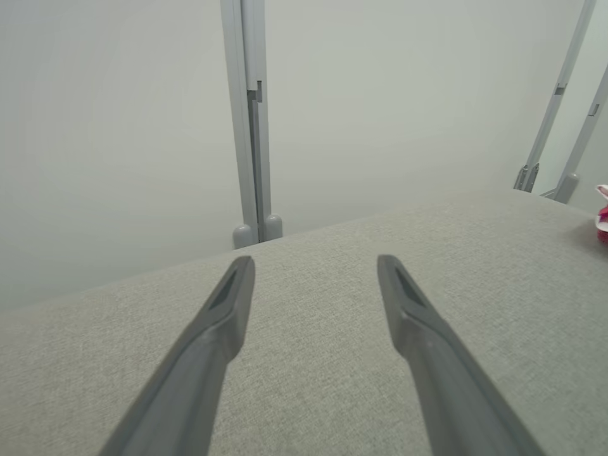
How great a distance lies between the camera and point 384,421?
17.1cm

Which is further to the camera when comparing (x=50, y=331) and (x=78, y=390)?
(x=50, y=331)

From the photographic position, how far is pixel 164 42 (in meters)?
0.457

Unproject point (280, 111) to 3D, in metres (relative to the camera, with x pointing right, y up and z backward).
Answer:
(-0.042, 0.218, -0.593)

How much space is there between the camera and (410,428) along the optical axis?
167 mm

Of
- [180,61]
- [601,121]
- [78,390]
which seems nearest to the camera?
[78,390]

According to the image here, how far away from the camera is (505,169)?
3.333ft

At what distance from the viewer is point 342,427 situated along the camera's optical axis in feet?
0.552

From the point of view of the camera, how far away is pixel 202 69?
0.495m

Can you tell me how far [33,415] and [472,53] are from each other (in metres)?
0.947

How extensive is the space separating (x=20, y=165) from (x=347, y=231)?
0.456m

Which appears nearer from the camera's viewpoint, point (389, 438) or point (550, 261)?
point (389, 438)

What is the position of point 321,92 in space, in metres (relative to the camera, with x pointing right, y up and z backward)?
(0.035, 0.261, -0.610)

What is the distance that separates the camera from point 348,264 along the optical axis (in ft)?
1.027

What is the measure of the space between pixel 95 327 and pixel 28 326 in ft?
0.197

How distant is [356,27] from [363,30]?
17 millimetres

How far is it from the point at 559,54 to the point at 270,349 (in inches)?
46.24

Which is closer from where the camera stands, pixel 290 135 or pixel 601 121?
pixel 290 135

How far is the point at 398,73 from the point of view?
66.4 centimetres

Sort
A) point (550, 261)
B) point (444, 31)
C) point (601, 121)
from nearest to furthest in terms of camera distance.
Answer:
point (550, 261)
point (444, 31)
point (601, 121)

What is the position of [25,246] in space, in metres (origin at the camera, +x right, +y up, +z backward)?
(-0.424, -0.028, -0.482)

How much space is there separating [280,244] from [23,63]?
0.394 meters

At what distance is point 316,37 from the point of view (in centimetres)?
55.8
